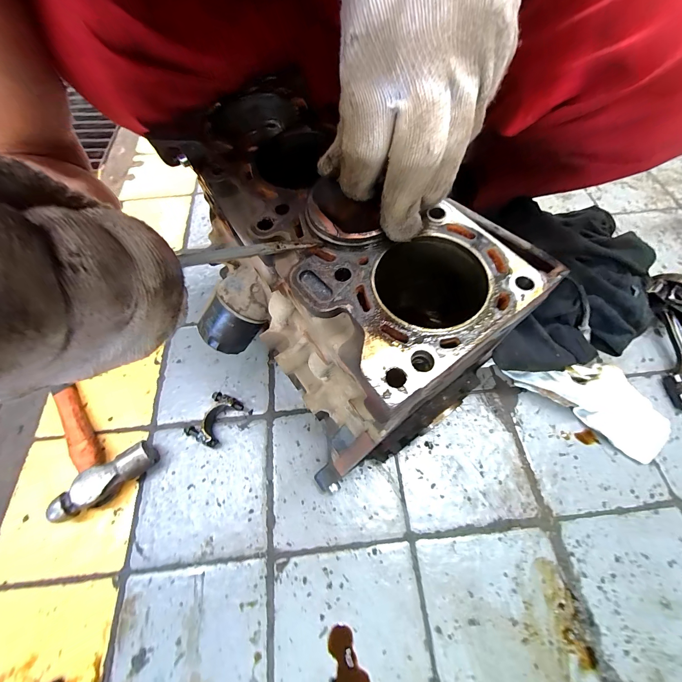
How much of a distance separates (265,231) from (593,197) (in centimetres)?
69.7

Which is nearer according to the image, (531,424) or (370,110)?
(370,110)

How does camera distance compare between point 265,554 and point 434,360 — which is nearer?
point 434,360

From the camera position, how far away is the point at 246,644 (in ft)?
0.980

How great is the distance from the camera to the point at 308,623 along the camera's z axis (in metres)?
0.307

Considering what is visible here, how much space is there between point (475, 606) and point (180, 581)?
30.5cm

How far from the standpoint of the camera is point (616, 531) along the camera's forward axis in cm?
33.9

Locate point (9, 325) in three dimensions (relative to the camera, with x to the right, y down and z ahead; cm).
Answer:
(-8.8, -0.4, 8.2)

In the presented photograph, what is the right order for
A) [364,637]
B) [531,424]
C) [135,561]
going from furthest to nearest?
[531,424]
[135,561]
[364,637]

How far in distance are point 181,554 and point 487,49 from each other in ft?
1.570

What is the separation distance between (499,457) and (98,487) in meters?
0.462

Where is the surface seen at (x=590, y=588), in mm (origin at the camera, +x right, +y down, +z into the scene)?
(256, 254, 316)

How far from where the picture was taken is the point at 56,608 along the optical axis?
314 mm

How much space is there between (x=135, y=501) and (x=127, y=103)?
0.410 m

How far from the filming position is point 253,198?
23.3cm

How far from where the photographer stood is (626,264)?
372 mm

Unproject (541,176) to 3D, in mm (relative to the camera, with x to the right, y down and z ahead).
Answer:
(233, -191, 358)

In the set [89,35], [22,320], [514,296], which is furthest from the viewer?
[89,35]

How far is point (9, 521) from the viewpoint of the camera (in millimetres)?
348

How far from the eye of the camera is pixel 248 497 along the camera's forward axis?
359 millimetres

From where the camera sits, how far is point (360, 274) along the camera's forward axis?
0.655 feet

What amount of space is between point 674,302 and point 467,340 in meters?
0.463
